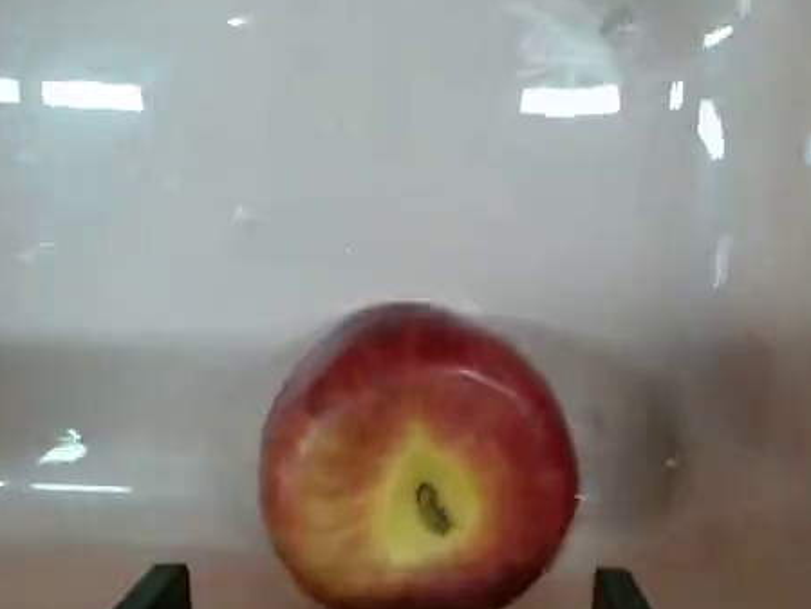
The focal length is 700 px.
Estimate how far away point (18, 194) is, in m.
0.19
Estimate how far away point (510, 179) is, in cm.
19.5
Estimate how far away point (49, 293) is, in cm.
19.4
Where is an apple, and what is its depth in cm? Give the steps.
Position in the image: (419, 468)
Endpoints: (274, 402), (558, 544)
Apparent size = √((558 - 274)² + (544 - 402)²) = 318 px
True size ≈ 6.7 cm
Distance from the camera = focal length · true size / apparent size = 700 · 6.7 / 318 = 14.7 cm
